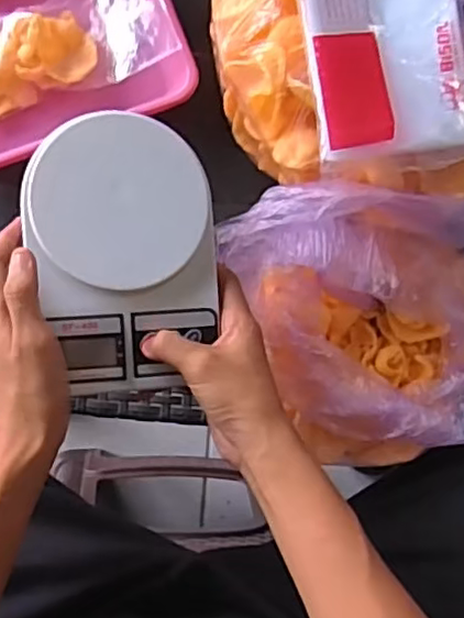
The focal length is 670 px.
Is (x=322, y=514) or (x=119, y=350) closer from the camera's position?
(x=322, y=514)

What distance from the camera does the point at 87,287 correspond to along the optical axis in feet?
1.437

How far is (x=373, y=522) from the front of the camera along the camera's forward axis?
52.3 centimetres

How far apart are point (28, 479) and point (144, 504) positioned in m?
0.662

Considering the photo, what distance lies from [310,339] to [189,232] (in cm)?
12.9

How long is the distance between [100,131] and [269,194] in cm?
13.8

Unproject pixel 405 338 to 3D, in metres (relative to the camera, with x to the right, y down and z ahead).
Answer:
(0.144, 0.025, 0.570)

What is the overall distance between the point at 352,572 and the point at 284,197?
259mm

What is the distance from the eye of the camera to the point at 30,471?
0.385 m

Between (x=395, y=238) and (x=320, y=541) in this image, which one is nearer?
(x=320, y=541)

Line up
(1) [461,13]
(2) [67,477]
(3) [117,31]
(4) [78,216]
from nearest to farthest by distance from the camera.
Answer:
(4) [78,216], (1) [461,13], (3) [117,31], (2) [67,477]

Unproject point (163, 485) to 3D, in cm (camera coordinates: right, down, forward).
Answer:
(-10.5, 26.9, 101.0)

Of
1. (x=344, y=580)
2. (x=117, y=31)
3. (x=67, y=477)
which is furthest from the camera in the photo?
(x=67, y=477)

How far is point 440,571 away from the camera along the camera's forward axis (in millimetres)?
472

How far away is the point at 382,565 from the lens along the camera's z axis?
1.273 feet

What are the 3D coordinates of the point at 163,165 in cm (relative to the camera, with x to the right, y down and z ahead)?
(-4.5, -9.4, 44.3)

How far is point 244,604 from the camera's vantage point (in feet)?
1.457

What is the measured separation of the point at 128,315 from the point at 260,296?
0.119 metres

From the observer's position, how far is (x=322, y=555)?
0.390 meters

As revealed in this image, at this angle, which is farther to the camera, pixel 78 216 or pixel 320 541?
pixel 78 216

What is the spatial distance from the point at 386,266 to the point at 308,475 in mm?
168

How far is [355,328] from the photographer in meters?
0.563

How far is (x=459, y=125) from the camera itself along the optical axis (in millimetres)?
475
